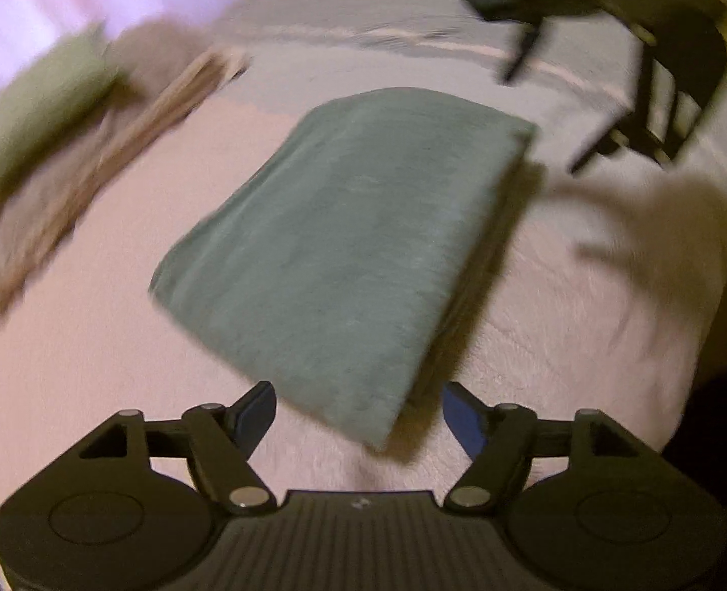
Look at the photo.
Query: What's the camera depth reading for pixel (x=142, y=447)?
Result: Pixel (x=142, y=447) sits about 7.0 cm away.
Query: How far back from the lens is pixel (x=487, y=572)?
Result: 4.1 cm.
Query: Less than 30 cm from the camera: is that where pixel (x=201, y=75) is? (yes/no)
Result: no
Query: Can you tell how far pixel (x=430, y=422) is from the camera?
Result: Approximately 23.7 cm.
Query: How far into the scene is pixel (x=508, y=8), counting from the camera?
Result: About 18.5 cm from the camera.
